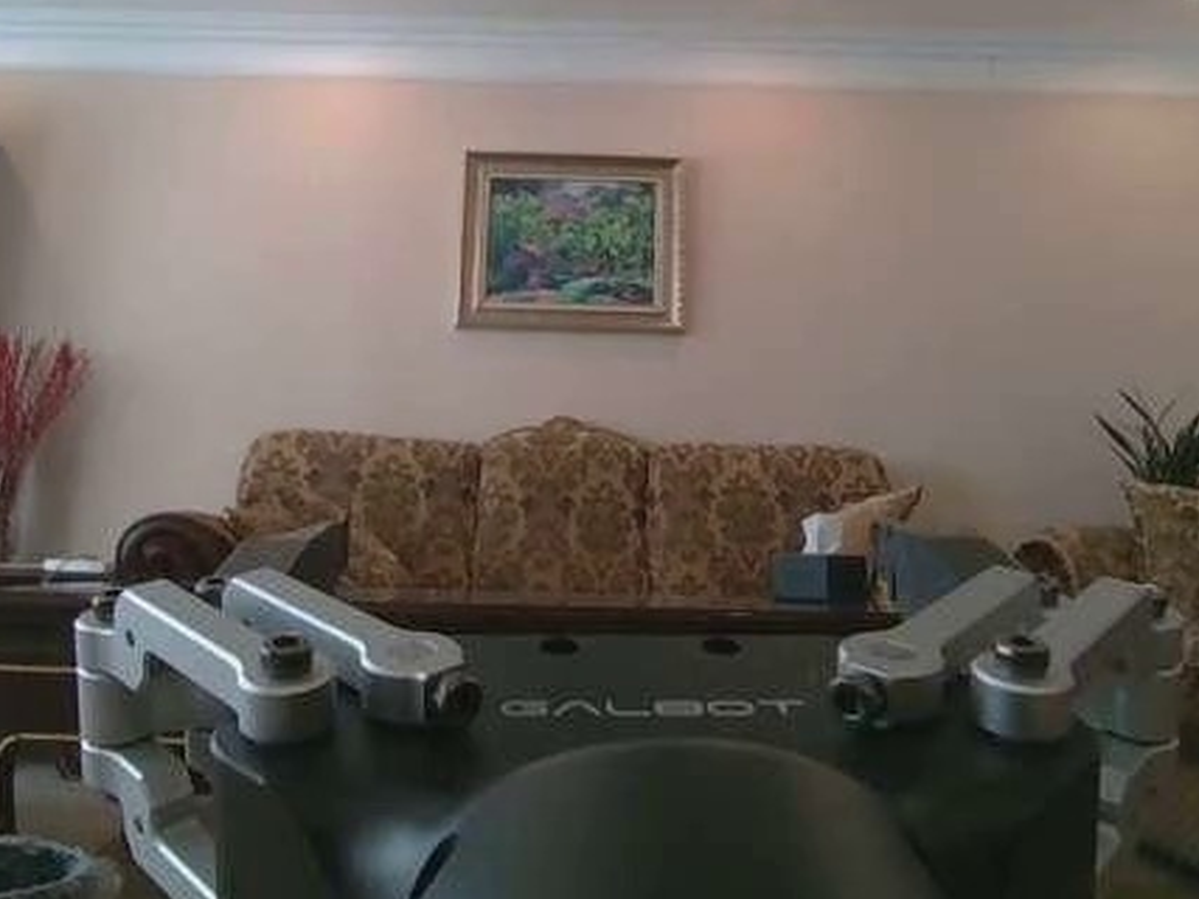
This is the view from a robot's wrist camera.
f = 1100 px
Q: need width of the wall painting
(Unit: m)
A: 0.77
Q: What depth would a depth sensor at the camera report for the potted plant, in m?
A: 3.40
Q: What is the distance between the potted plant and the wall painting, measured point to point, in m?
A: 2.06
